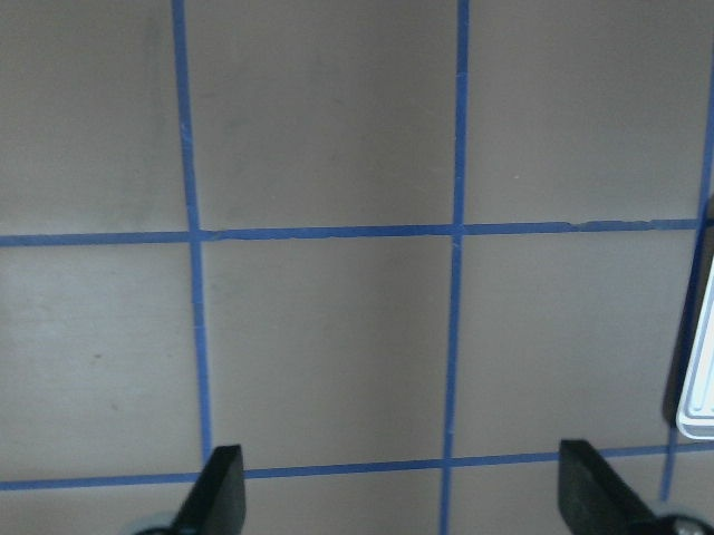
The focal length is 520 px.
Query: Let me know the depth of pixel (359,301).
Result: 48.7 cm
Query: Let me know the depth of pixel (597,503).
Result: 12.1 cm
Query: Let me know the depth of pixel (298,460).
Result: 51.6 cm
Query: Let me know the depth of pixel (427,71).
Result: 44.9 cm
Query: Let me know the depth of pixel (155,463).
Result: 50.3 cm
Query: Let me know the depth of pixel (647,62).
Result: 46.4 cm
